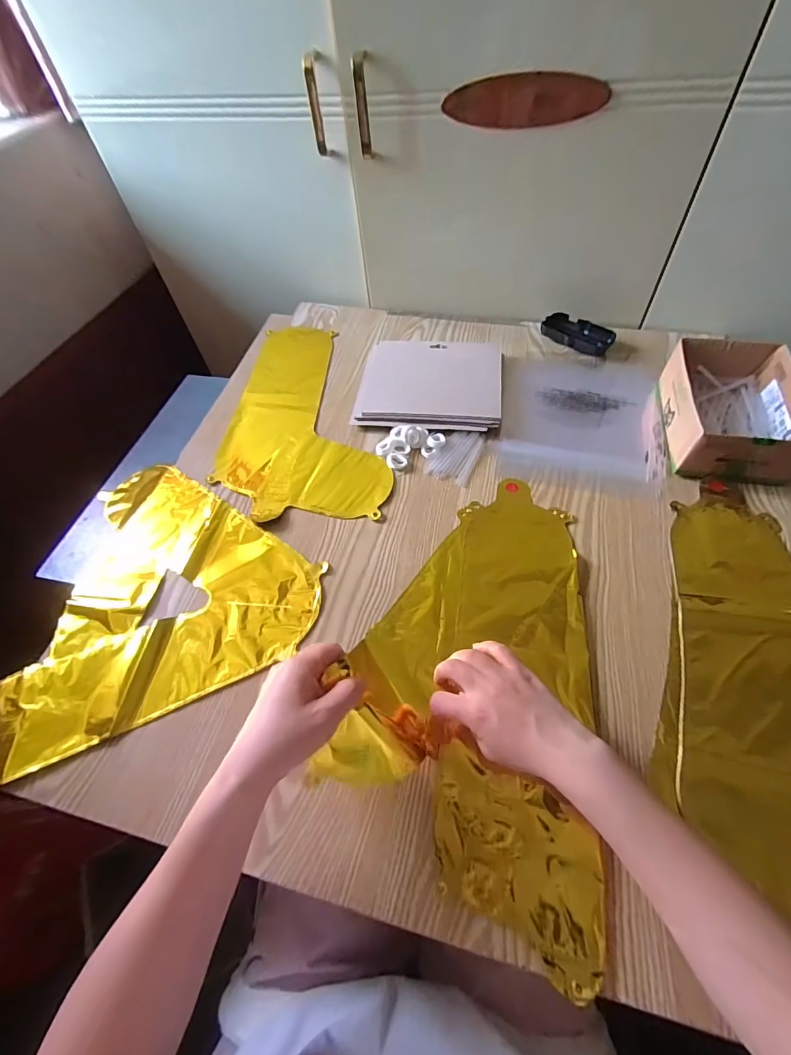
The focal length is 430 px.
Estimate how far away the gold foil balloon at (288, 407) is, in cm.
63.8
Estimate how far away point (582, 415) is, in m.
0.596
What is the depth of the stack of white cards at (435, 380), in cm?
63.9
